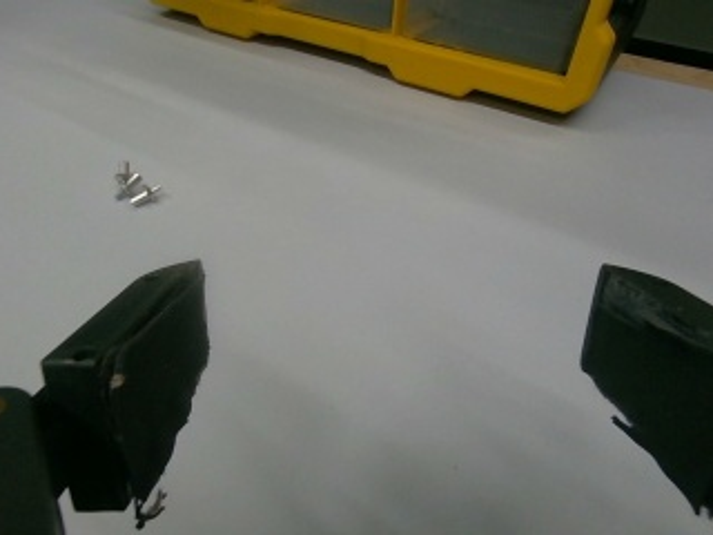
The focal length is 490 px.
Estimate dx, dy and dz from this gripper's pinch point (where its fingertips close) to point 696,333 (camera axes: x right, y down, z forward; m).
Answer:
(0.042, 0.003, -0.043)

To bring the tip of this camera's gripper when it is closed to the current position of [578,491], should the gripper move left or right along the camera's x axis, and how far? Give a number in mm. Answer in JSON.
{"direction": "right", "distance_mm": 61}

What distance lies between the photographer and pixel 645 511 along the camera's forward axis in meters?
0.145

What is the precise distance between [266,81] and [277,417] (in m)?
0.265

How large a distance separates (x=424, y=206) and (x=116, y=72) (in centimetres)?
26.7

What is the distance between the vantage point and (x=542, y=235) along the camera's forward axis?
233 millimetres

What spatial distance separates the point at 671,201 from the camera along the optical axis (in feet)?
0.828

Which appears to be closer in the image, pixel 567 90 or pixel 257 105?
pixel 567 90

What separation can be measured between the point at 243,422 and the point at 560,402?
109 mm

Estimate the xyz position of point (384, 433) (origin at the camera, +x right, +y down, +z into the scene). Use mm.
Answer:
(9, 55, 161)

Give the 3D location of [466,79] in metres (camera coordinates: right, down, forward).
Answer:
(0.071, -0.122, 0.313)

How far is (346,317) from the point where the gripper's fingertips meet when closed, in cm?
8.5

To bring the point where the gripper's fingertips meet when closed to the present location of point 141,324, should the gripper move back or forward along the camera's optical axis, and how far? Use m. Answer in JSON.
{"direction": "back", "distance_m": 0.041}

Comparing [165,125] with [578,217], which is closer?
[578,217]

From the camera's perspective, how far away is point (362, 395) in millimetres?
171

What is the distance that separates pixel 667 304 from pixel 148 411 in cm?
8.1

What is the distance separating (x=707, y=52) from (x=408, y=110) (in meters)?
0.308

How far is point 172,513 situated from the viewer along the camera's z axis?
14.1 cm

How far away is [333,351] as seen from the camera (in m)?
0.184

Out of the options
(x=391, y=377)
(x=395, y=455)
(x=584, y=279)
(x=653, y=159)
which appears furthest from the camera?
(x=653, y=159)

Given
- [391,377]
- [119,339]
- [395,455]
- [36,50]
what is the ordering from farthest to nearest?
[36,50] > [391,377] > [395,455] > [119,339]

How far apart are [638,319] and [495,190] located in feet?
0.615

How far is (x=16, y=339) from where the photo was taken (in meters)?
0.184

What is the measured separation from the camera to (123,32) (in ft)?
1.365

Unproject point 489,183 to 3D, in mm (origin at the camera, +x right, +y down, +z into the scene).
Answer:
(71, -45, 262)

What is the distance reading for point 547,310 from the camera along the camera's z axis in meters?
0.199
